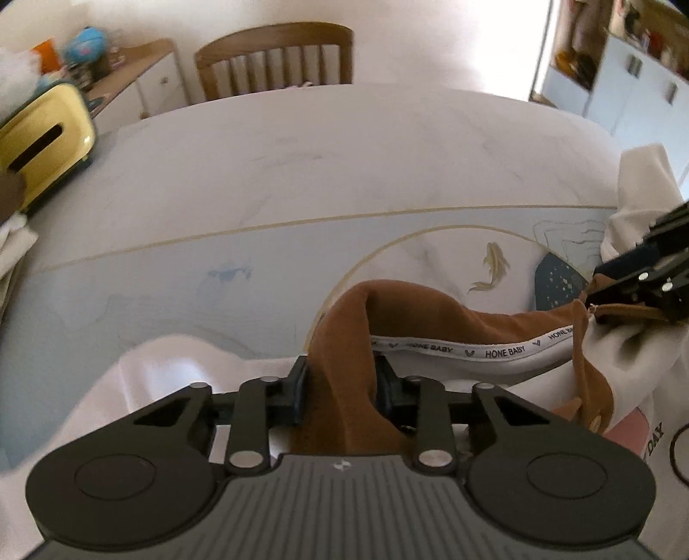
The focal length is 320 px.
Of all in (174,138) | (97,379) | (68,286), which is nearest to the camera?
(97,379)

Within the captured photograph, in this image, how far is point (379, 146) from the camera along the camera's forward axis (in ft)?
0.99

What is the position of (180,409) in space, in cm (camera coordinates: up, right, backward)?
(-3.5, -4.5, -7.9)

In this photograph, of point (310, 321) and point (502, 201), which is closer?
point (310, 321)

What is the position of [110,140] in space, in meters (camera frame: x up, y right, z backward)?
(0.224, -0.354, -0.373)

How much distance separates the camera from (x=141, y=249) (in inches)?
9.31

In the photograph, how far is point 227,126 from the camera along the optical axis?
34.4cm

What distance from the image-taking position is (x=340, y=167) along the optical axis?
11.13 inches

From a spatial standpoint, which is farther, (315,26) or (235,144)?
(315,26)

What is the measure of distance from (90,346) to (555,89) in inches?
124.25

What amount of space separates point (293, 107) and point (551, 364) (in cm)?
38.3

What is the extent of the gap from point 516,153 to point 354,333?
0.32 meters

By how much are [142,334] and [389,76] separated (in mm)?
1104

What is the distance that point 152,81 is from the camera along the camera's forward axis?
65.1 cm

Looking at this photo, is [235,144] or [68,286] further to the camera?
[235,144]

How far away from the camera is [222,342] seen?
0.19 metres

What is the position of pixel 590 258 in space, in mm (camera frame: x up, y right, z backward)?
(23, 218, -219)

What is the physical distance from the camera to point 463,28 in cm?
77.3

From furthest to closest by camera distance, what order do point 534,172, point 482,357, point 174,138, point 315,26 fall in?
point 315,26, point 174,138, point 534,172, point 482,357

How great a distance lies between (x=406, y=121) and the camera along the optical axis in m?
0.33

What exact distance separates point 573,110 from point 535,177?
8.467 feet

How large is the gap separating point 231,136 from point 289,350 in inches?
10.56

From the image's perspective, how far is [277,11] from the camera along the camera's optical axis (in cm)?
72.1
